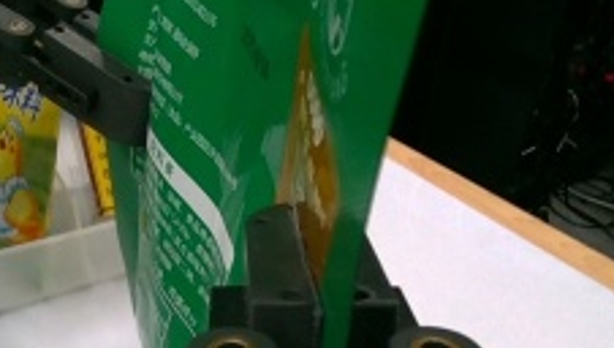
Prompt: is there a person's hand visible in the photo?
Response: no, there's no hand in view.

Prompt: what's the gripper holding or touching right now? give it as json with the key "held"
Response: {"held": "green package"}

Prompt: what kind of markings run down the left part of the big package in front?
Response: it has lines of small white printed text and a white band.

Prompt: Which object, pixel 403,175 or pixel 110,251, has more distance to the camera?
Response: Pixel 403,175

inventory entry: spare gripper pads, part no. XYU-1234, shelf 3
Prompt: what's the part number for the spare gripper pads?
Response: XYU-1234

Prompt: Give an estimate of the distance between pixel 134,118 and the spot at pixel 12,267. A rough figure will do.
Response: 0.19 metres

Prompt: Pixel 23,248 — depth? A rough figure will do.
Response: 0.31 metres

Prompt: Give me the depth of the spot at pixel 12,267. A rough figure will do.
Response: 0.31 metres

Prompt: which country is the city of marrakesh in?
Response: marrakesh is in morocco.

